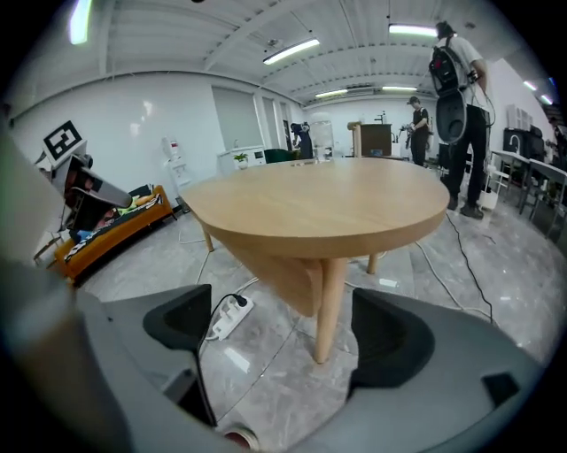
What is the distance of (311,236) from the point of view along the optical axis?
0.068 m

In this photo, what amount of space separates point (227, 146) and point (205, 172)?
0.842 m

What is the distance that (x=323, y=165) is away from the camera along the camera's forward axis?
1.025ft

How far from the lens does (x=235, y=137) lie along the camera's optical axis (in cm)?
274.3

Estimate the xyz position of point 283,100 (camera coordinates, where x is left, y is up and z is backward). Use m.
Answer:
(-0.014, 4.478, -3.797)

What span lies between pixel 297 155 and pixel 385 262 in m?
4.148

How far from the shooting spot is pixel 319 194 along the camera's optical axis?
120 millimetres

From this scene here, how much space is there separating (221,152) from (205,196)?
278.7cm

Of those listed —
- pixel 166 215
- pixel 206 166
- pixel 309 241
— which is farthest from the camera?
pixel 206 166

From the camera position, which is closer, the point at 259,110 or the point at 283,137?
the point at 259,110

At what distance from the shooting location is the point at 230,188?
22.6 cm

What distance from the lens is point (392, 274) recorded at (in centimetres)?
44.6

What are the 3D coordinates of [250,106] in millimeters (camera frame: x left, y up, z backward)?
(888, 3216, -2896)

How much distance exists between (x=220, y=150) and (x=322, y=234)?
3161 mm

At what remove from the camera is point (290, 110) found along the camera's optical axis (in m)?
4.167

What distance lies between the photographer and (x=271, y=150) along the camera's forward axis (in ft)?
10.214

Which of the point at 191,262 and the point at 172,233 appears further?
the point at 172,233

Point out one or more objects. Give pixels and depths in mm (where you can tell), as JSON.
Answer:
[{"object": "orange sofa", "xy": [110, 234]}, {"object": "leg", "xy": [330, 305], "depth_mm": 160}]
